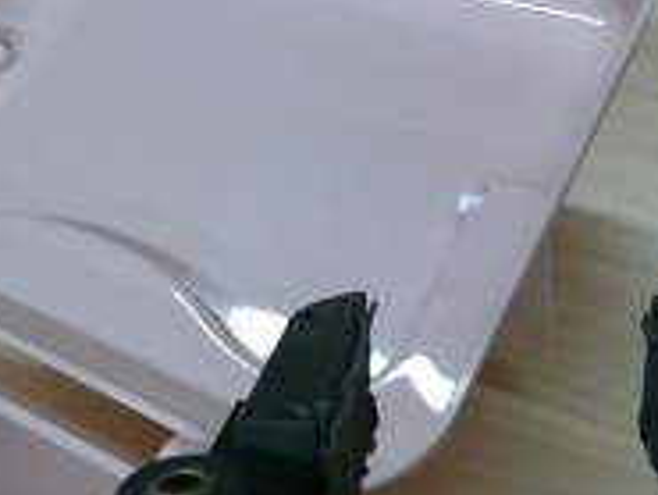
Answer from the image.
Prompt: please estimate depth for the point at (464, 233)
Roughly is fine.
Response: about 18 cm

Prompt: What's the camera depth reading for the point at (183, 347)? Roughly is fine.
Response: about 19 cm

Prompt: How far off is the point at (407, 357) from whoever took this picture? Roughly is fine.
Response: about 17 cm

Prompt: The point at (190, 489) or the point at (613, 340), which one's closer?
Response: the point at (190, 489)

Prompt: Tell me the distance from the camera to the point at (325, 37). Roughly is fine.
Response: about 23 cm

